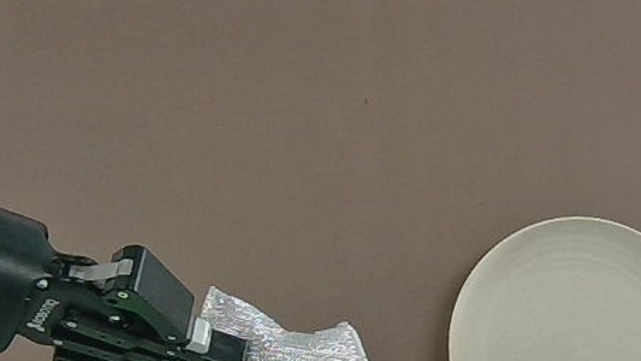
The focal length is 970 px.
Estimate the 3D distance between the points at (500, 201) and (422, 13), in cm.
18.8
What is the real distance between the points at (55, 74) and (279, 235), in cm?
25.2
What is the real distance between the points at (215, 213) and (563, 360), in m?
0.335
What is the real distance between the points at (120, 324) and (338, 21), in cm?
47.2
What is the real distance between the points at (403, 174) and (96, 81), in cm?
29.2
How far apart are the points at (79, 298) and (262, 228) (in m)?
0.386
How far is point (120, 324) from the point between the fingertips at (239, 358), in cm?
7.9
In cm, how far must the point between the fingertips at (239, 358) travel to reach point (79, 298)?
10.8
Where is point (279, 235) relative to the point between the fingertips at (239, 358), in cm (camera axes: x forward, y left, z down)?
30.4, 0.0, -9.6
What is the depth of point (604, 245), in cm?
85.1
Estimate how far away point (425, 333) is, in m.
0.854
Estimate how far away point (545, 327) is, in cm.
84.8
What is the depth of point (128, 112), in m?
0.880
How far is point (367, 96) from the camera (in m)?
0.882
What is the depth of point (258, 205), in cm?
87.2
